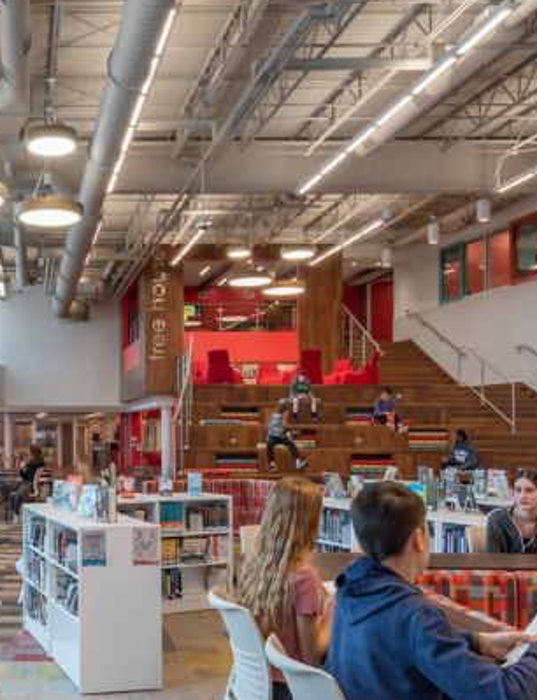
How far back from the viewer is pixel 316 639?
135 inches

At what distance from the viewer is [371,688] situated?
92.7 inches

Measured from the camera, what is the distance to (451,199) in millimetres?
19112

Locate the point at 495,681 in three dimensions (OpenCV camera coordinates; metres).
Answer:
(0.48, 0.69, 2.01)

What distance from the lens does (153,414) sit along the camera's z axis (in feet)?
82.3

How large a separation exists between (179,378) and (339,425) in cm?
434

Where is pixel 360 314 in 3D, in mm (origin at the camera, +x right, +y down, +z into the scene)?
(2598, -941, 28516)

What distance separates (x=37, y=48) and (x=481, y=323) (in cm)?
1163

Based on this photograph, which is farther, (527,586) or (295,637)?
(527,586)

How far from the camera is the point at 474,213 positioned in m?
19.0

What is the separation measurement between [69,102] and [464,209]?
28.2 ft

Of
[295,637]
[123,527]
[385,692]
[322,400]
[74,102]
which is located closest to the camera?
[385,692]

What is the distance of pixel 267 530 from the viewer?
11.8ft

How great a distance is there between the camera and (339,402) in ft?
61.1

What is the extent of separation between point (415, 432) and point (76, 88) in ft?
28.6

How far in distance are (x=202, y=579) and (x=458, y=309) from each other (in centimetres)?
1312

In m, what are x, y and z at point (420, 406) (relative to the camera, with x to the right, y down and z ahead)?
(2.80, 1.08, 18.40)

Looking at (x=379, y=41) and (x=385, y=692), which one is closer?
(x=385, y=692)

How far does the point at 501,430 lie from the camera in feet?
57.3

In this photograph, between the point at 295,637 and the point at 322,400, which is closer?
the point at 295,637

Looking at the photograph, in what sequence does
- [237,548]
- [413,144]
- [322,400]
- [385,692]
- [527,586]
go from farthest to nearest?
[322,400] > [413,144] > [237,548] > [527,586] > [385,692]

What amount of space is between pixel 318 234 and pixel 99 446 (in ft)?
21.8

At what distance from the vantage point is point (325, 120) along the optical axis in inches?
564
